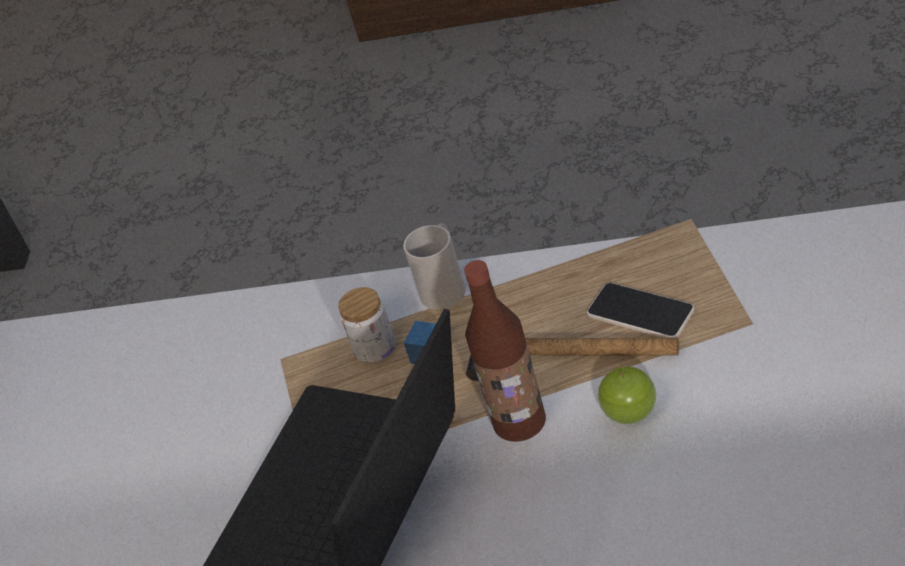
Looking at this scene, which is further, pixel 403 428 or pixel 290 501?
pixel 290 501

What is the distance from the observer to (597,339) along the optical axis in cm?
221.1

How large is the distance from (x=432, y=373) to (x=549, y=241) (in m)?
1.348

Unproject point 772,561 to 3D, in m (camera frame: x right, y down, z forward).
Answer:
(0.397, 0.345, 1.916)

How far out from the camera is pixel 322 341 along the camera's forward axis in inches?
93.25

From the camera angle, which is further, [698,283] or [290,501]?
[698,283]

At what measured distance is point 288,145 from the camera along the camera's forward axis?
3.796 m

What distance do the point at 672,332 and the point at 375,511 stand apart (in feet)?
1.750

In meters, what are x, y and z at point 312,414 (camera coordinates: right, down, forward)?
(-0.203, 0.192, 2.245)

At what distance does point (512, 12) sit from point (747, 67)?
0.662m

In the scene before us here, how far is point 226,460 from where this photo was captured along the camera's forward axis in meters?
2.236

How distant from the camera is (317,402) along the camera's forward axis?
2.260m

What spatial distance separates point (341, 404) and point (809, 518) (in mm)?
692

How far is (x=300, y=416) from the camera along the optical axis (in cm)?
224.8

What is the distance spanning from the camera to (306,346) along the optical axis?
236.9cm

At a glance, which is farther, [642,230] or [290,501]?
[642,230]

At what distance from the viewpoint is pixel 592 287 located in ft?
7.623
